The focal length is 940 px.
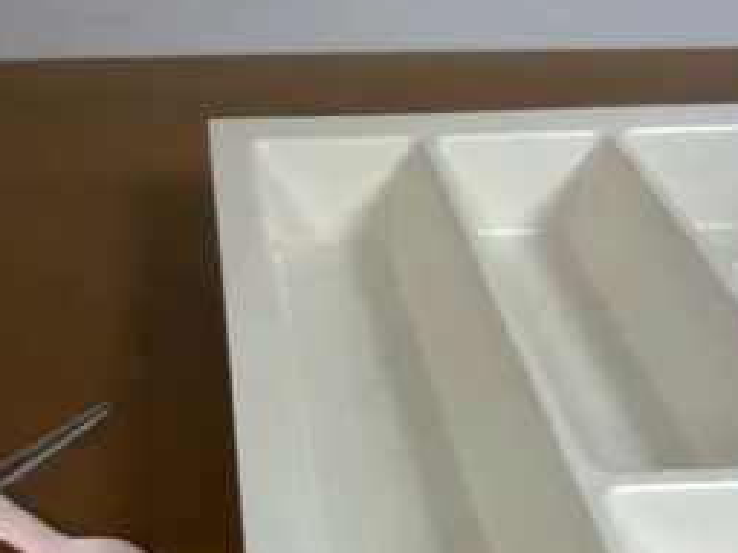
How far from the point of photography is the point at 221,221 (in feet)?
1.169

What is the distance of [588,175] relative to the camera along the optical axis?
435mm

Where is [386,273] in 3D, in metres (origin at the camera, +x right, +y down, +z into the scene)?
(0.006, -0.001, 0.419)

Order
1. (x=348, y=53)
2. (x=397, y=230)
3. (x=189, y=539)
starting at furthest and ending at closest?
(x=348, y=53) → (x=397, y=230) → (x=189, y=539)

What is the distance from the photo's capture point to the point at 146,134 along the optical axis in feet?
1.700

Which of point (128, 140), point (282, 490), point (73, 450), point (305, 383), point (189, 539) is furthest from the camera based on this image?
point (128, 140)

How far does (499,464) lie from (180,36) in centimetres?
39.8

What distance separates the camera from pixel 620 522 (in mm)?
265

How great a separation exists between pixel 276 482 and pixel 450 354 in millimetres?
125

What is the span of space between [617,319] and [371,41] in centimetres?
29.7

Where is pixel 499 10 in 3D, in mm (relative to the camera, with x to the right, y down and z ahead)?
(78, -166, 627)

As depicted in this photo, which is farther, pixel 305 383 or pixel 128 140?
pixel 128 140

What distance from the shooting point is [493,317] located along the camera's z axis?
329 mm

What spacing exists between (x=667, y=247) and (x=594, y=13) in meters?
0.298

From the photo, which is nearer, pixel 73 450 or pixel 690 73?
pixel 73 450

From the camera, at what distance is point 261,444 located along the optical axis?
0.258 metres

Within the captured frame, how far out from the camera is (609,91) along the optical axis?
1.965 feet

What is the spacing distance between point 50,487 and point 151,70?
0.348 metres

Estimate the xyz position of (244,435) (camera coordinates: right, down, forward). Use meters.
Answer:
(-0.035, 0.045, 0.260)

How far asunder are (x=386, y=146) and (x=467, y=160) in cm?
3.7

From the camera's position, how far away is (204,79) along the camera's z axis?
1.901 ft

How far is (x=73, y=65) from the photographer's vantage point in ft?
1.919

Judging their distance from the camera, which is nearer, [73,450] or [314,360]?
[73,450]
